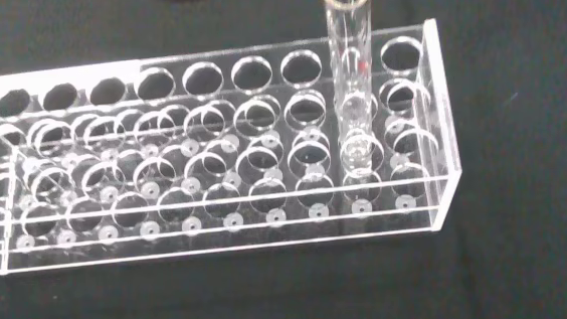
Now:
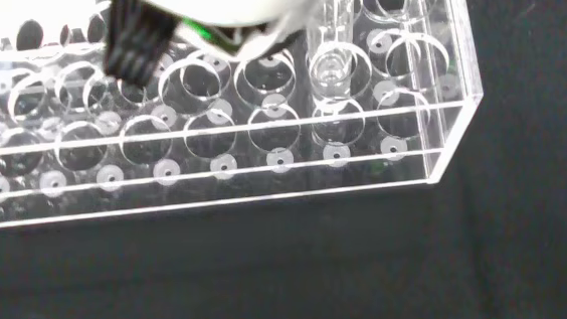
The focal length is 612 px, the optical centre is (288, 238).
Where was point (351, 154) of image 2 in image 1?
[373, 209]
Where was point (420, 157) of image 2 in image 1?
[426, 211]
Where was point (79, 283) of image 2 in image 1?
[168, 304]
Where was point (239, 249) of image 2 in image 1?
[287, 279]
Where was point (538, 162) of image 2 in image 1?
[517, 215]
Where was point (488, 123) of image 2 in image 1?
[478, 185]
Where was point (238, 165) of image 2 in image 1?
[287, 217]
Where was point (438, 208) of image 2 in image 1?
[440, 250]
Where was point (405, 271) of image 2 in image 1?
[414, 297]
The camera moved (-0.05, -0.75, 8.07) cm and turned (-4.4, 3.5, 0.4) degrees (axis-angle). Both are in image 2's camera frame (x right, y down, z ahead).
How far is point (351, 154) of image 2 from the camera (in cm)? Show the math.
Same point in image 1: (373, 209)
Lens distortion: small
With the camera's turn undone = (373, 209) rotated by (4.4, -3.5, -0.4) degrees = (335, 162)
Shift in x = 335 - 351 = -16 px
Pixels from centre = 335 - 288 = 47 px
Depth = (focal length · move right - pixels from centre · move ahead) / shift = (612 · (-0.05) - 47 · 8.07) / (-16) = (-30.6 - 379.29) / (-16) = -409.89 / (-16) = 25.6 cm
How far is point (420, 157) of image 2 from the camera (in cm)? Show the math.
Same point in image 1: (426, 211)
Lens distortion: small
With the camera's turn undone = (426, 211) rotated by (4.4, -3.5, -0.4) degrees = (388, 163)
Shift in x = 388 - 420 = -32 px
Pixels from centre = 388 - 288 = 100 px
Depth = (focal length · move right - pixels from centre · move ahead) / shift = (612 · (-0.05) - 100 · 8.07) / (-32) = (-30.6 - 807) / (-32) = -837.6 / (-32) = 26.2 cm
